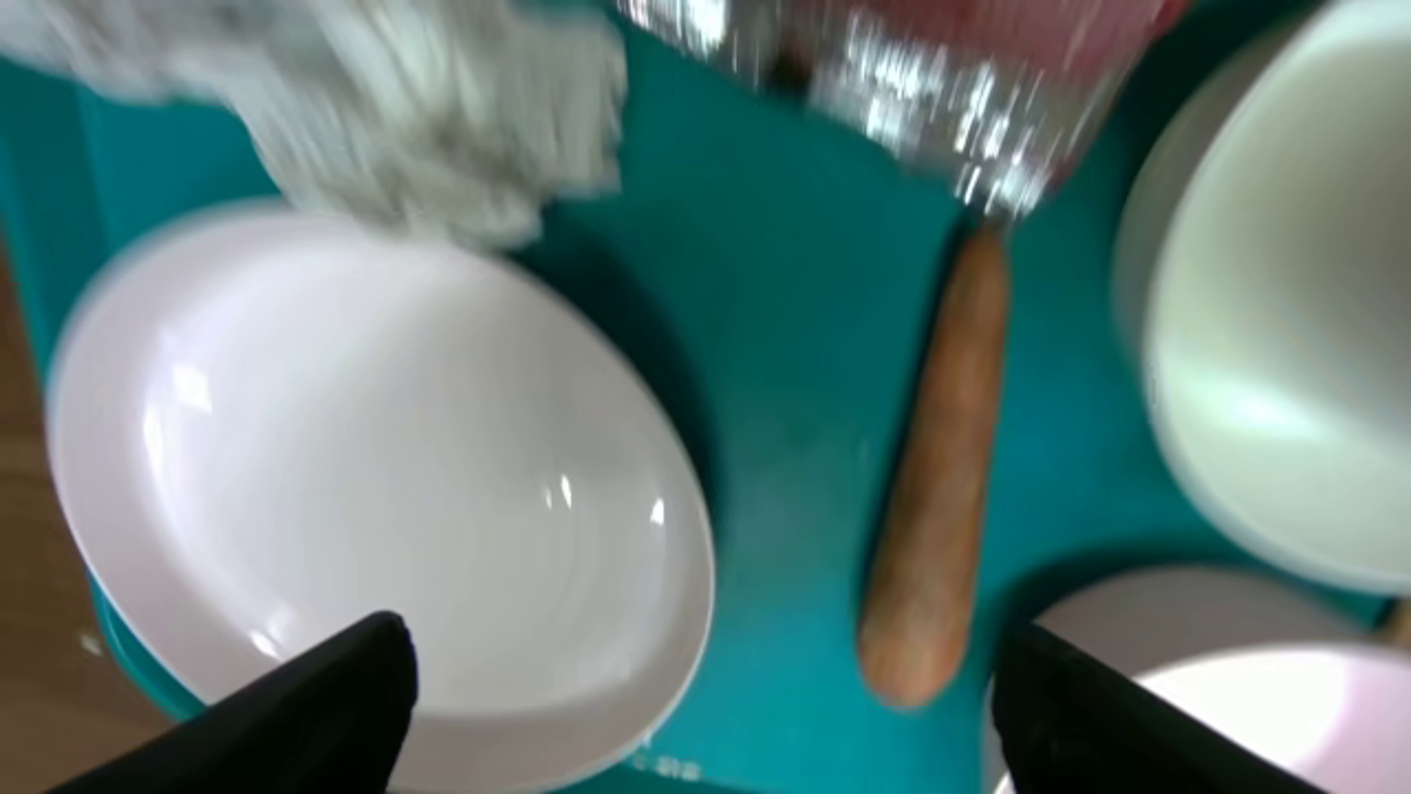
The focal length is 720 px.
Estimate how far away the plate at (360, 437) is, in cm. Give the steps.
True span ≈ 18.7 cm
Opposite edges: (60, 353), (706, 636)
Span in pixels = √((706 − 60)² + (636 − 353)²) = 705 px
Distance from the camera = focal length × true span / span in pixels = 720 × 18.7 / 705 = 19.1 cm
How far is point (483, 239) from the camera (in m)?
0.177
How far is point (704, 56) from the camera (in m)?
0.159
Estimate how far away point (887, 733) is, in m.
0.227
